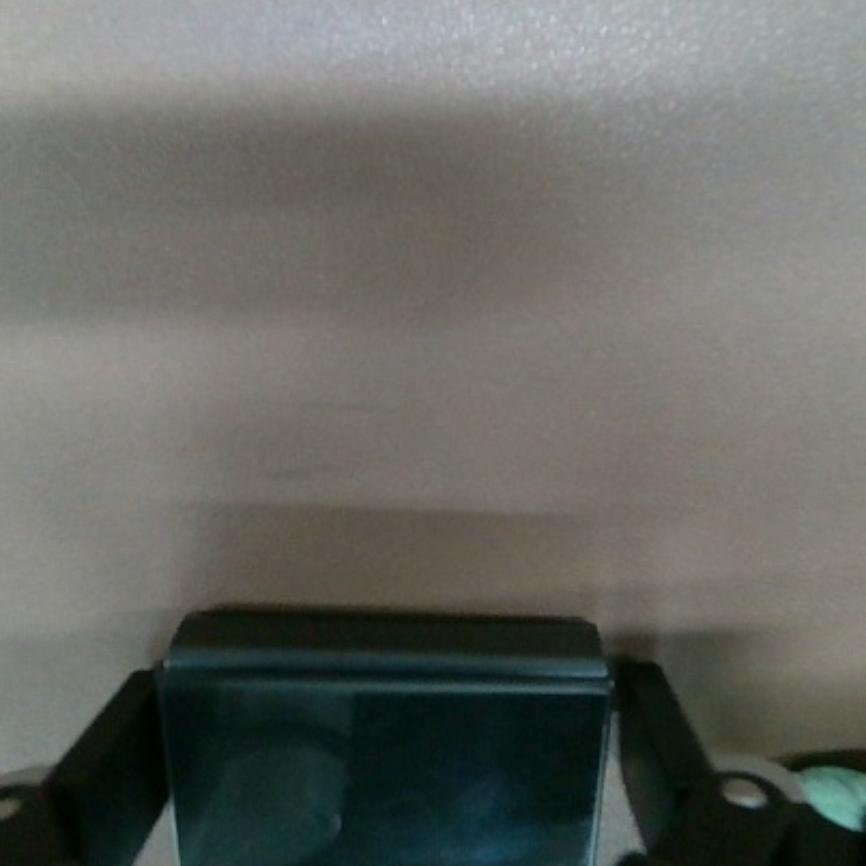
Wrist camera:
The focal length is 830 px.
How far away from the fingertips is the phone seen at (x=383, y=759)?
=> I'd put it at 0.031 m.
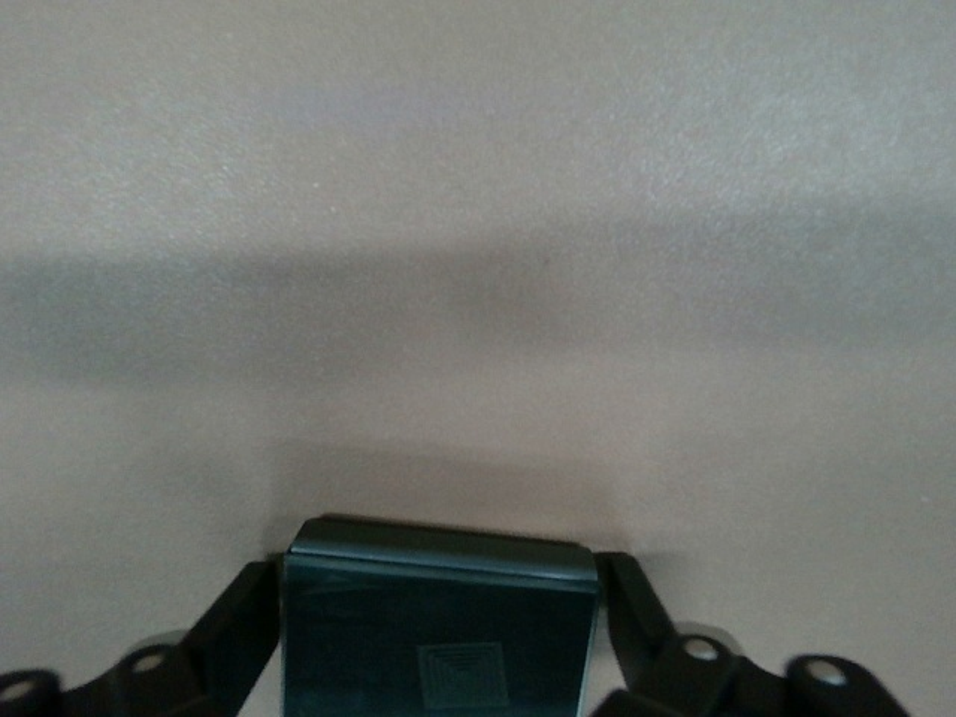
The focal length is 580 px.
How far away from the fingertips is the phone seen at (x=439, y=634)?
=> I'd put it at 0.036 m.
